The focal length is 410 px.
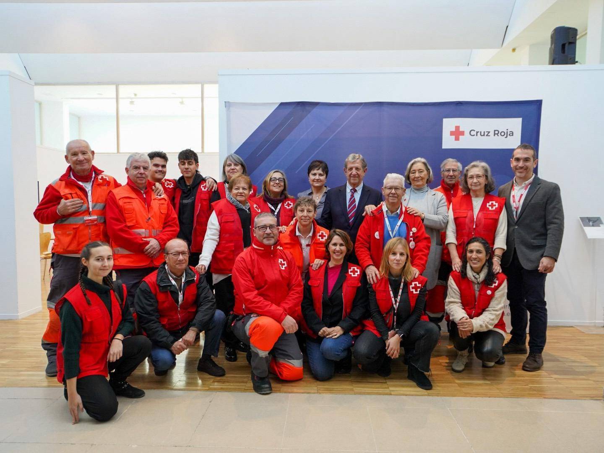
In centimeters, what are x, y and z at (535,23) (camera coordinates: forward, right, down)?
(511, 293, -255)

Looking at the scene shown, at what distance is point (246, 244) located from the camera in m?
3.42

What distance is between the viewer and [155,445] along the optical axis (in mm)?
2074

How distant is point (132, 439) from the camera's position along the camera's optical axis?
2125mm

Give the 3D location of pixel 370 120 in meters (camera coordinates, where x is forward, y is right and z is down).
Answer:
(4.18, 0.70, -1.09)

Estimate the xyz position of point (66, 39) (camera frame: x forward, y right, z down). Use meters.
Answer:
(6.39, -3.69, -2.93)

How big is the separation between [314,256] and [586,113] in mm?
3184

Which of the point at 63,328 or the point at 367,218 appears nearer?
the point at 63,328

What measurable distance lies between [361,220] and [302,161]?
3.87 feet

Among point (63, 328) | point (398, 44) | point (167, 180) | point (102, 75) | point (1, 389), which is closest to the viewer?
point (63, 328)

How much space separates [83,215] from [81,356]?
1.10m

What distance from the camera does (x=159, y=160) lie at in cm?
353

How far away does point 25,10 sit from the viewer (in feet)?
20.5

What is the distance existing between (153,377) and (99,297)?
863 mm

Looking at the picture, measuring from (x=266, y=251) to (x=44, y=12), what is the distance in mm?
6044

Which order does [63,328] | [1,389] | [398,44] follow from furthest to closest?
[398,44]
[1,389]
[63,328]

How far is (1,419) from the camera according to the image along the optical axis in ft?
7.62

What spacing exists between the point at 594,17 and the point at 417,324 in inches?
162

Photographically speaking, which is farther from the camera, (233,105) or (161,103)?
(161,103)

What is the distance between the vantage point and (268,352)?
2.76m

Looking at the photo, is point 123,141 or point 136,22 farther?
point 123,141

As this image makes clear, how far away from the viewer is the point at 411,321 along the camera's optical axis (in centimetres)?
288

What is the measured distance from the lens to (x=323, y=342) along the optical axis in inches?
113
